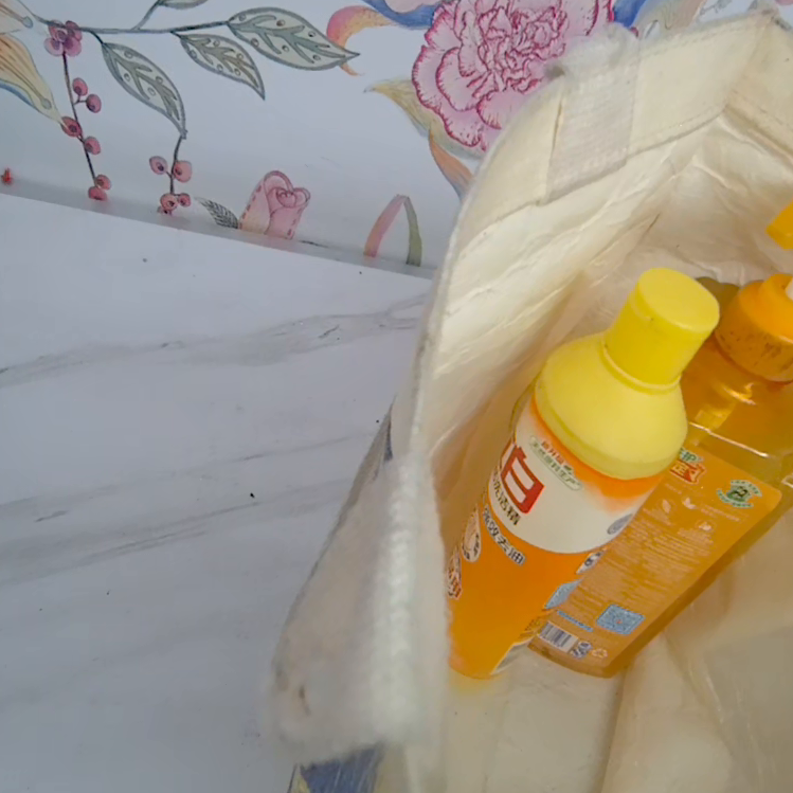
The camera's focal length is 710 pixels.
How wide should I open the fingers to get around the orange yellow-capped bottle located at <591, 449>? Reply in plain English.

Maybe 5.0 cm.

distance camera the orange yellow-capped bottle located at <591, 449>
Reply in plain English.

Looks like 23.4 cm.

